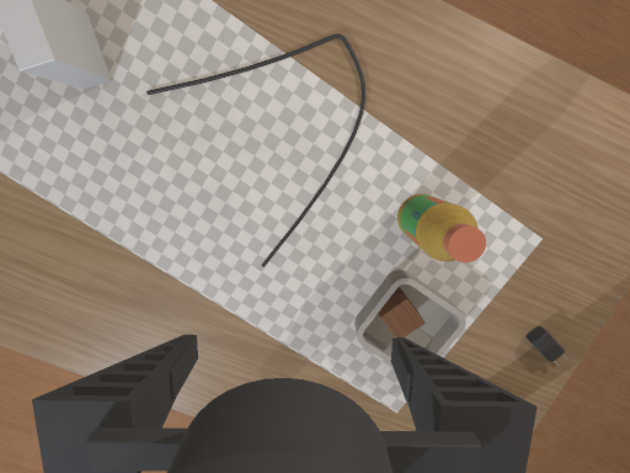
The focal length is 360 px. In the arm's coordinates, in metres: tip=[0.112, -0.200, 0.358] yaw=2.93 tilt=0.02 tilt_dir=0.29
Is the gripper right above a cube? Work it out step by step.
Cube: at (400, 314)
Where the gripper would land: (308, 230)
Error right in the image ≈ 0.105 m
Error up in the image ≈ -0.086 m
Image right, in the arm's axes = (cos(yaw), sin(yaw)) = (cos(2.93), sin(2.93)) = (-0.978, 0.210)
Image up, in the arm's axes = (-sin(yaw), cos(yaw)) = (-0.210, -0.978)
Move = error right * image right + error up * image up = 0.105 * (-0.978, 0.210) + (-0.086) * (-0.210, -0.978) = (-0.085, 0.106) m
New position = tip + move = (0.112, -0.200) + (-0.085, 0.106) = (0.027, -0.094) m
Length of the move = sqrt((-0.085)^2 + 0.106^2) = 0.136 m
Lined up (within 0.02 m)? 0.136 >= 0.02, so no
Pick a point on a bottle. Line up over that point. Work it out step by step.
Bottle: at (441, 228)
Where the gripper would land: (308, 230)
Error right in the image ≈ 0.115 m
Error up in the image ≈ 0.028 m
Image right, in the arm's axes = (cos(yaw), sin(yaw)) = (cos(2.93), sin(2.93)) = (-0.978, 0.210)
Image up, in the arm's axes = (-sin(yaw), cos(yaw)) = (-0.210, -0.978)
Move = error right * image right + error up * image up = 0.115 * (-0.978, 0.210) + 0.028 * (-0.210, -0.978) = (-0.118, -0.003) m
New position = tip + move = (0.112, -0.200) + (-0.118, -0.003) = (-0.006, -0.203) m
Length of the move = sqrt((-0.118)^2 + (-0.003)^2) = 0.118 m
Already lined up (within 0.02 m)? 0.118 >= 0.02, so no
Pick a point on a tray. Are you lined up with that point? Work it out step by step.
Tray: at (431, 312)
Where the gripper would land: (308, 230)
Error right in the image ≈ 0.153 m
Error up in the image ≈ -0.098 m
Image right, in the arm's axes = (cos(yaw), sin(yaw)) = (cos(2.93), sin(2.93)) = (-0.978, 0.210)
Image up, in the arm's axes = (-sin(yaw), cos(yaw)) = (-0.210, -0.978)
Move = error right * image right + error up * image up = 0.153 * (-0.978, 0.210) + (-0.098) * (-0.210, -0.978) = (-0.129, 0.128) m
New position = tip + move = (0.112, -0.200) + (-0.129, 0.128) = (-0.017, -0.072) m
Length of the move = sqrt((-0.129)^2 + 0.128^2) = 0.182 m
Lined up (within 0.02 m)? 0.182 >= 0.02, so no
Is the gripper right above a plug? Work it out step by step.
Plug: at (545, 344)
Where the gripper would land: (308, 230)
Error right in the image ≈ 0.288 m
Error up in the image ≈ -0.128 m
Image right, in the arm's axes = (cos(yaw), sin(yaw)) = (cos(2.93), sin(2.93)) = (-0.978, 0.210)
Image up, in the arm's axes = (-sin(yaw), cos(yaw)) = (-0.210, -0.978)
Move = error right * image right + error up * image up = 0.288 * (-0.978, 0.210) + (-0.128) * (-0.210, -0.978) = (-0.255, 0.186) m
New position = tip + move = (0.112, -0.200) + (-0.255, 0.186) = (-0.143, -0.014) m
Length of the move = sqrt((-0.255)^2 + 0.186^2) = 0.316 m
Lined up (within 0.02 m)? 0.316 >= 0.02, so no
